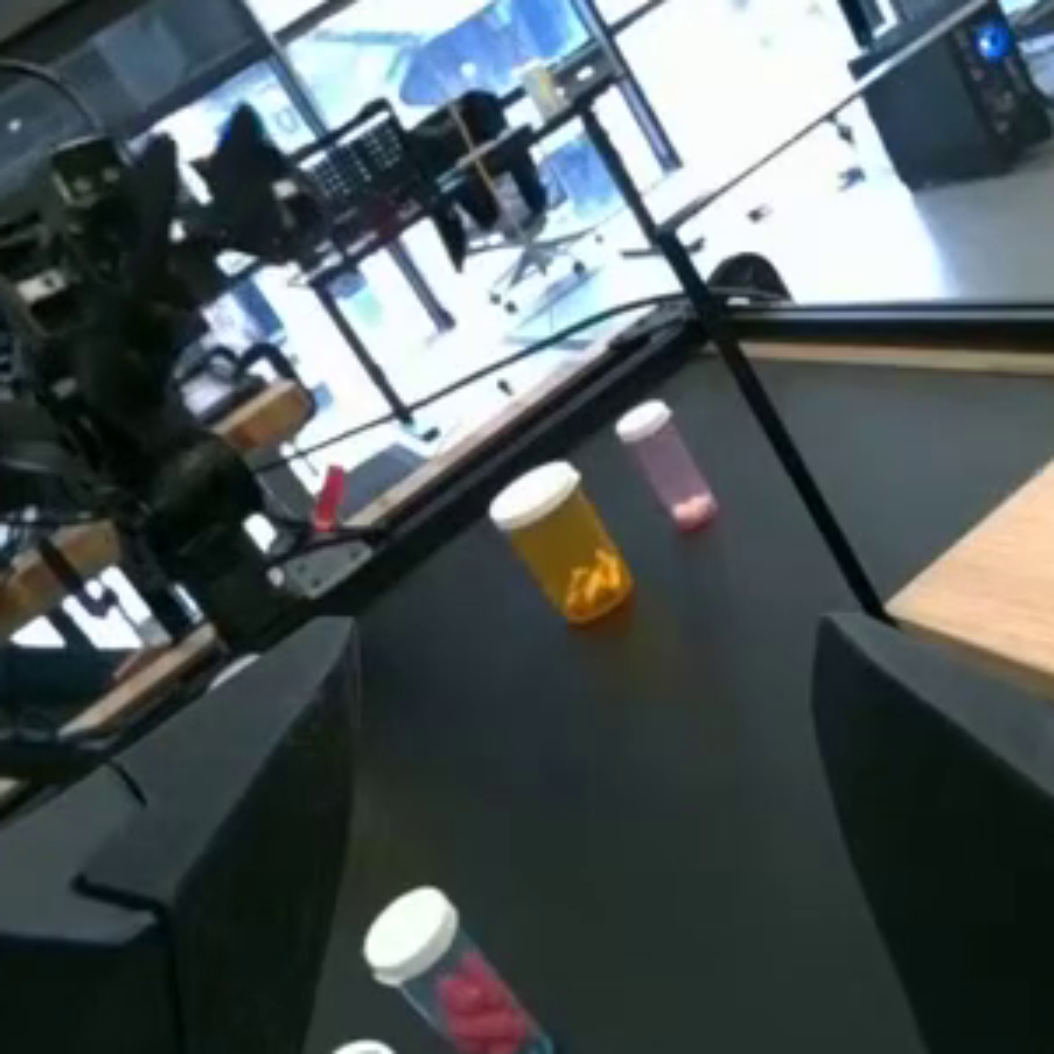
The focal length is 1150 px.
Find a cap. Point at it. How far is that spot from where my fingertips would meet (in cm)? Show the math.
Where the fingertips would meet: at (615, 682), depth ~ 10.9 cm
Cap: at (414, 929), depth ~ 30.9 cm
Forward = object depth - fingertip depth = 30.9 - 10.9 = 20.0 cm
Right of the fingertips ~ -3.5 cm
Down from the fingertips ~ 10.1 cm
Straight-line distance = sqrt(forward**2 + right**2 + down**2) = sqrt(20.0**2 + (-3.5)**2 + 10.1**2) = 22.7 cm
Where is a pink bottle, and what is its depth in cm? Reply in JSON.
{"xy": [646, 425], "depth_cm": 57.3}
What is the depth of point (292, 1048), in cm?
8.6
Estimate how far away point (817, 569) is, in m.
0.462
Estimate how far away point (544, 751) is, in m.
0.457
